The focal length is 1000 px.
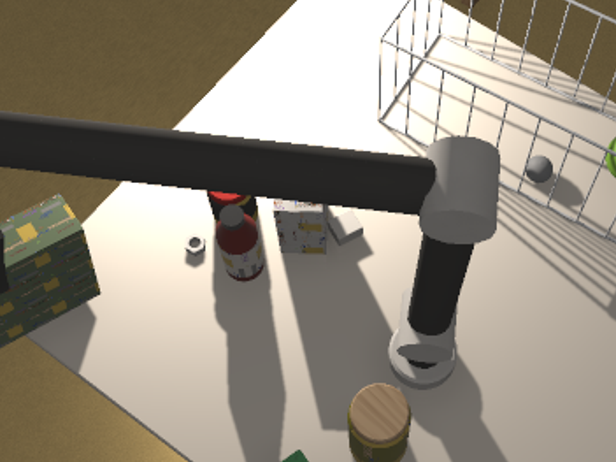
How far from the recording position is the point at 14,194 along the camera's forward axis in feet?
8.223

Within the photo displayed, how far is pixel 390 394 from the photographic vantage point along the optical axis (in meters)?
1.144

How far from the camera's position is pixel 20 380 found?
2.302 metres

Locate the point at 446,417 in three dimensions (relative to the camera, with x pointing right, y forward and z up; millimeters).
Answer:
(179, 1279, -240)

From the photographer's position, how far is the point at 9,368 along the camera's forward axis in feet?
7.596

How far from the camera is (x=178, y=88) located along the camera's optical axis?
2.616 m

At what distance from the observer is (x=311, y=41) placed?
1.542 metres

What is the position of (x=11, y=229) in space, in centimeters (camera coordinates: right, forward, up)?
(-34.8, 121.5, 0.2)

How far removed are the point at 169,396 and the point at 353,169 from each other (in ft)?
1.825

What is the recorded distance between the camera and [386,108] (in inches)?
58.17

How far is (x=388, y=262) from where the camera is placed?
4.516ft

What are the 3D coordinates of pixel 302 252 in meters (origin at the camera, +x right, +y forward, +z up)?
(-0.007, 1.384, -0.029)

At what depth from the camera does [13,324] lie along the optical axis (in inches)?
50.67

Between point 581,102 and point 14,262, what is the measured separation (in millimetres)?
828
